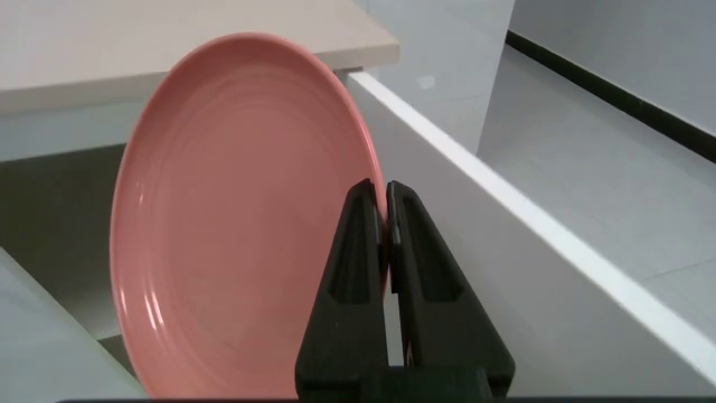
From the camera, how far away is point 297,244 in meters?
0.153

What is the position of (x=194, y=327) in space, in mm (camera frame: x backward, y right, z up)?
(-177, -78, -61)

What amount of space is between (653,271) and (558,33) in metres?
1.268

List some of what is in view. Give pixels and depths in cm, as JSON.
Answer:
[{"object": "pink plate", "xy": [234, 213], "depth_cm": 17.0}]

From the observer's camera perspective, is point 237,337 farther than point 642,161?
No

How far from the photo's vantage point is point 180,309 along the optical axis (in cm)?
18.0

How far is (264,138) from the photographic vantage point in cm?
15.7

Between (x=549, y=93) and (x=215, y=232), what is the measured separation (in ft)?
6.100

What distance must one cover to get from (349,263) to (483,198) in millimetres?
150

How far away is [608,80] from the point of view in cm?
159.2

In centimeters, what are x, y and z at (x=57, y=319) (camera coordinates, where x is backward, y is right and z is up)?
(-45.1, -37.0, -14.6)

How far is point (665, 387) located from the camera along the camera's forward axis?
0.494 ft

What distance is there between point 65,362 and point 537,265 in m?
0.630

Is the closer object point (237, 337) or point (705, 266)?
point (237, 337)

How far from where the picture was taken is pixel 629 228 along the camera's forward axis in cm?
112.8

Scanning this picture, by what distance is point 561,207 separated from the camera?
3.896ft

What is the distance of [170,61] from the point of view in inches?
11.84

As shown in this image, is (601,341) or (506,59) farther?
(506,59)
